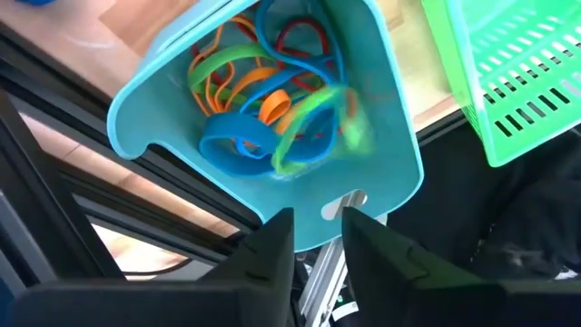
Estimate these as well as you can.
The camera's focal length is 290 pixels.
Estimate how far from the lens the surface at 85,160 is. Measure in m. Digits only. 0.179
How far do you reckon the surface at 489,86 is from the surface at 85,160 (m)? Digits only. 0.264
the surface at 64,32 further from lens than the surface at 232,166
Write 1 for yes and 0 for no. 0
